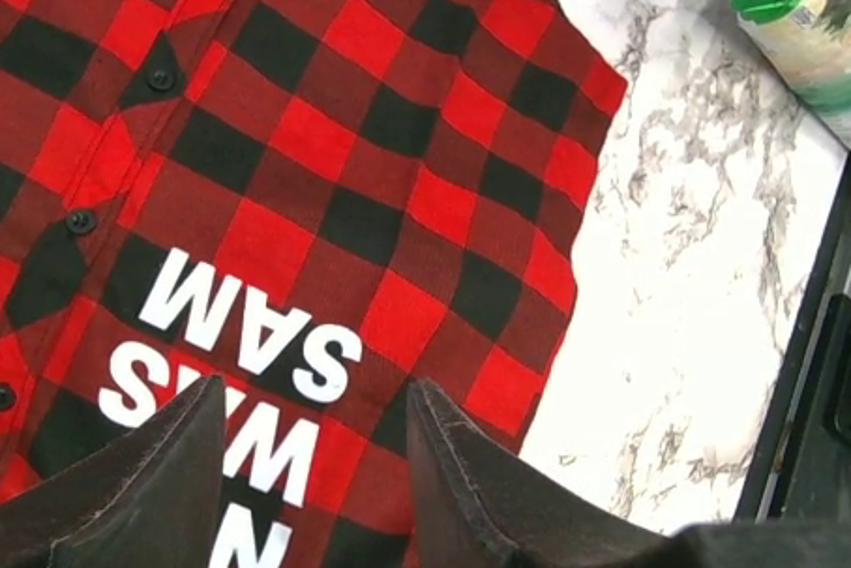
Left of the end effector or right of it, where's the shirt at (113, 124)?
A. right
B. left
B. left
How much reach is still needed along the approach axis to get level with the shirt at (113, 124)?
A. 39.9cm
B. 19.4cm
B. 19.4cm
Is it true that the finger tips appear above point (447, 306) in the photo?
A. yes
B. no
B. no
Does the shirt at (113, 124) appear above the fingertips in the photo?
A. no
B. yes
B. yes
